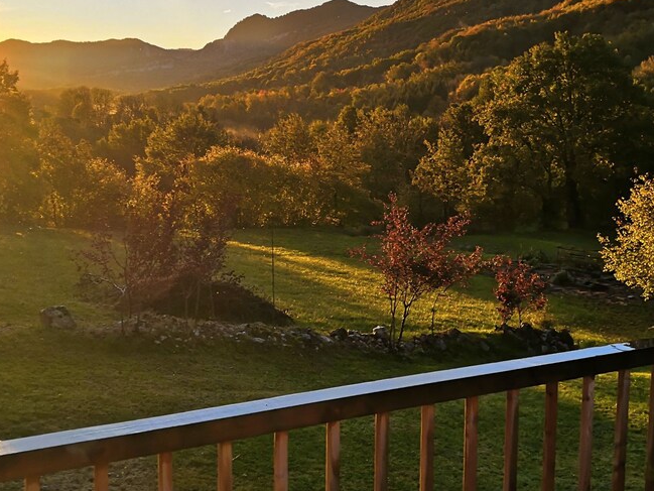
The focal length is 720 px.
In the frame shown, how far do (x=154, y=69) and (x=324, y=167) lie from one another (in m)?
43.9

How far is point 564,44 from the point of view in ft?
70.1

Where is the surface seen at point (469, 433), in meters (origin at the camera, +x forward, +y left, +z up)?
(1.91, -0.38, -0.49)

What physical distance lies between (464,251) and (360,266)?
9.82ft

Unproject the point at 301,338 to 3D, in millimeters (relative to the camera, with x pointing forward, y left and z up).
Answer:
(8810, 296, -1117)

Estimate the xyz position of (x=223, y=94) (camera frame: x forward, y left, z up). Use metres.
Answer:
(45.35, 6.49, 9.55)

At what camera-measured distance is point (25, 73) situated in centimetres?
4657

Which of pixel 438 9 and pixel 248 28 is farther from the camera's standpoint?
pixel 248 28

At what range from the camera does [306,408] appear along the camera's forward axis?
5.41ft

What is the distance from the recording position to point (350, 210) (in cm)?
2111

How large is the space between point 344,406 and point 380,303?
1008 centimetres

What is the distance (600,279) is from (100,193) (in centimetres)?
1188

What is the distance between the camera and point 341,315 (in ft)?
35.4

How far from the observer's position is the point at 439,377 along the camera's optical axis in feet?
5.94

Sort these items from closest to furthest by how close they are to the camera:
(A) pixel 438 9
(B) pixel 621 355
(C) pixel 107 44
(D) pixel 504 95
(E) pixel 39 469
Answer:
(E) pixel 39 469 → (B) pixel 621 355 → (D) pixel 504 95 → (A) pixel 438 9 → (C) pixel 107 44

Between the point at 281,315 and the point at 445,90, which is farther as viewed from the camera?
the point at 445,90

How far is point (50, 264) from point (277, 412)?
40.4 ft

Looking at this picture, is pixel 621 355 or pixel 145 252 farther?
pixel 145 252

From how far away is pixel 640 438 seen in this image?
235 inches

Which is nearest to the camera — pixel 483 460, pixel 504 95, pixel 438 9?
pixel 483 460

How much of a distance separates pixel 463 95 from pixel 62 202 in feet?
58.1

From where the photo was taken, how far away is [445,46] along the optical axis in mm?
36359

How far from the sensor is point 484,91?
82.4 ft
